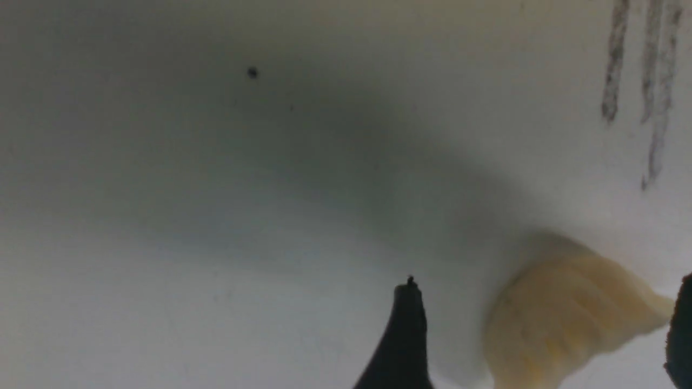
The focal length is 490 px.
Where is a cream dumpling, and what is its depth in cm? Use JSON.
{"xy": [562, 319], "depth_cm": 13.0}
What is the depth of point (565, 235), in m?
0.15
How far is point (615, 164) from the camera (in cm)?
14.2
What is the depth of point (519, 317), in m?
0.14
